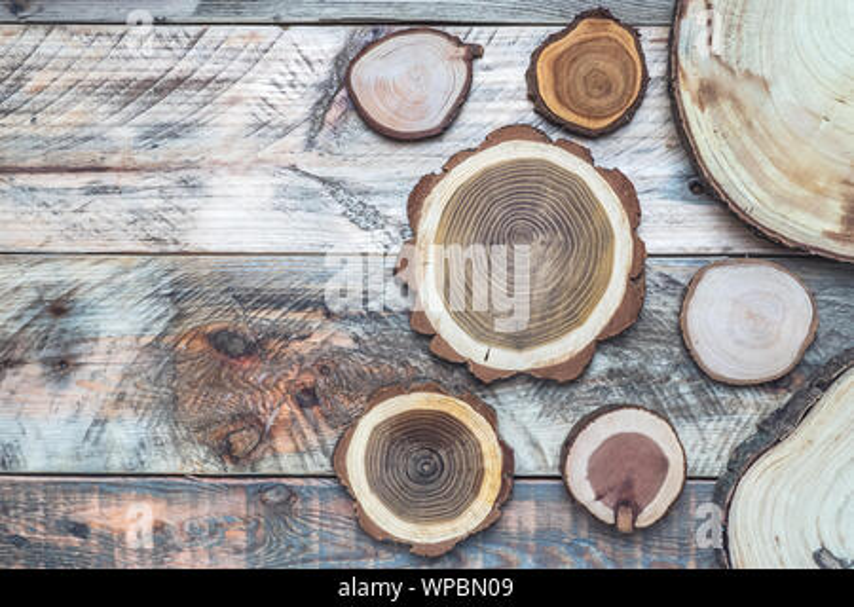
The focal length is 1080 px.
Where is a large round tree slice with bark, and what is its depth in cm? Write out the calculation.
Position in the image: (524, 257)
Opposite edges: (505, 376), (541, 133)
Apparent span = √((541 - 505)² + (376 - 133)²) = 246 px
Physical span ≈ 11.8 cm
Depth = focal length · physical span / apparent span = 1080 · 11.8 / 246 = 51.8 cm
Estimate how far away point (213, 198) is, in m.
0.538
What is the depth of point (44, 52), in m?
0.536
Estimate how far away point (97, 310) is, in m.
0.539
